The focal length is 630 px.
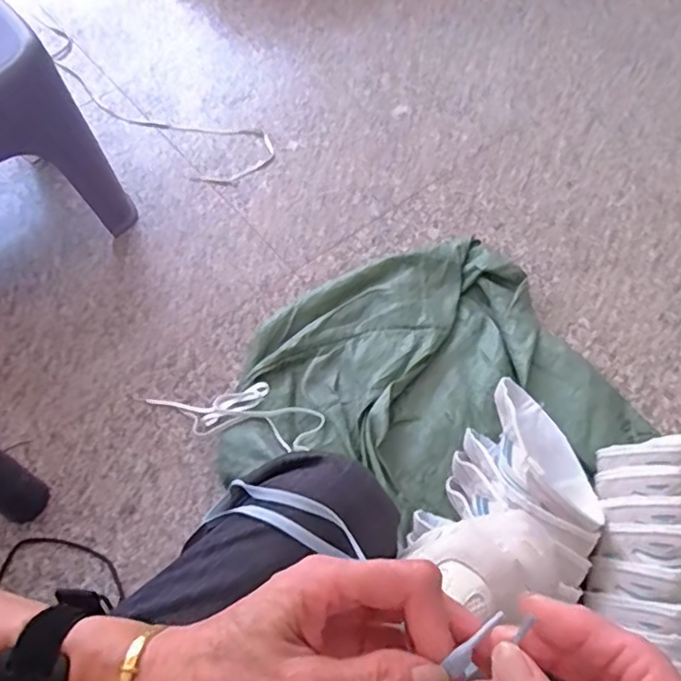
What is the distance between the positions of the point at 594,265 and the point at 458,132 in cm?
37.5

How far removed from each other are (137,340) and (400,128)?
65.2 centimetres

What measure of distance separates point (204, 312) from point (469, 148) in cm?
59.8

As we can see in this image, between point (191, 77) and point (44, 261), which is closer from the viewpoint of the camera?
point (44, 261)

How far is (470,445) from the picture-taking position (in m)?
0.87

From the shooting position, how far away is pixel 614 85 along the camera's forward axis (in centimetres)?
133.7

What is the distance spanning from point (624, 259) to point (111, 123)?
0.97 metres

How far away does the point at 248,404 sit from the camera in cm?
91.9

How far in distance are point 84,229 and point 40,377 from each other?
28.9cm

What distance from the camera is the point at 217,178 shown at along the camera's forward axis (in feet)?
3.88

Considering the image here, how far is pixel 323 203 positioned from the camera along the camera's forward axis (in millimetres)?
1160

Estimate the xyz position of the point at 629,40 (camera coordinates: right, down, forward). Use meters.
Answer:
(0.613, -0.634, 1.402)

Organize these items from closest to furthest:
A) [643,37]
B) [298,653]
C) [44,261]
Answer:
[298,653]
[44,261]
[643,37]

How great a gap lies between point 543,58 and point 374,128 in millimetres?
421

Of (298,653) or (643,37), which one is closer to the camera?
(298,653)

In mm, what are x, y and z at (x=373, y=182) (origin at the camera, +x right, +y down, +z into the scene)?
(59, -291, 1192)

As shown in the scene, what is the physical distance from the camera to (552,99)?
1.31m

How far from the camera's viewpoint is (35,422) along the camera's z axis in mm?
926

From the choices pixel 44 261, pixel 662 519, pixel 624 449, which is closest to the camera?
pixel 662 519

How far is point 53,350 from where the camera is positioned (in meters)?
0.99

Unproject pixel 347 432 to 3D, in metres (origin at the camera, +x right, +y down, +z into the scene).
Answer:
(0.010, 0.135, 0.923)

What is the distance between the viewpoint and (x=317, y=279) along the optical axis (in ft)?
3.55

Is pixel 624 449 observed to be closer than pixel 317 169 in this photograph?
Yes
